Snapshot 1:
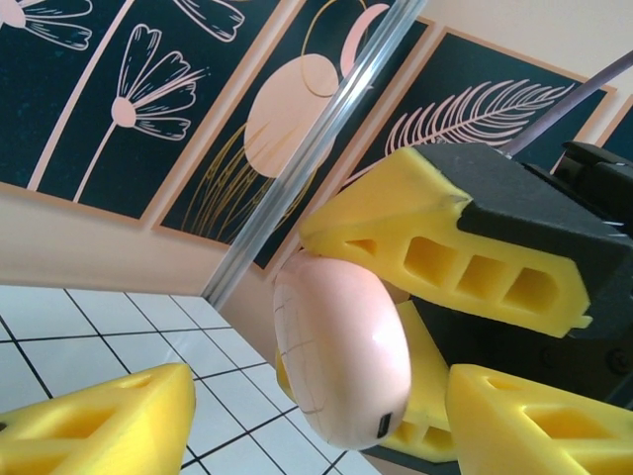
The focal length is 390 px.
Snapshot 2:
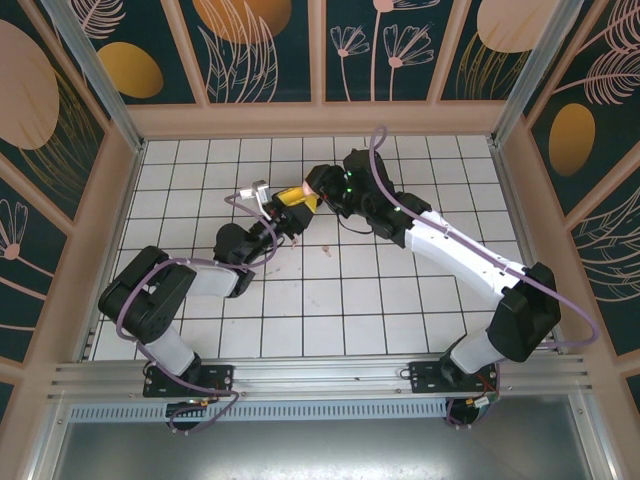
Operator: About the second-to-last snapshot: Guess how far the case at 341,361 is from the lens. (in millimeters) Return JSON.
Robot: {"answer_mm": 81}
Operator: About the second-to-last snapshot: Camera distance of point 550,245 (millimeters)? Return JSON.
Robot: {"answer_mm": 79}
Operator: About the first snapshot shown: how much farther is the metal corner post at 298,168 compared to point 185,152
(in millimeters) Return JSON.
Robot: {"answer_mm": 222}
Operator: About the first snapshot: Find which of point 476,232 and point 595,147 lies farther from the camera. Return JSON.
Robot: {"answer": "point 595,147"}
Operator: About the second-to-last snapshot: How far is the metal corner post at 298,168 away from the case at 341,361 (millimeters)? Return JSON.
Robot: {"answer_mm": 766}
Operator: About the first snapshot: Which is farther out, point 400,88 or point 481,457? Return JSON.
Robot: {"answer": "point 400,88"}
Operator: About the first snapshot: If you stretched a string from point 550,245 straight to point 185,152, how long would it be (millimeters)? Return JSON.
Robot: {"answer_mm": 597}
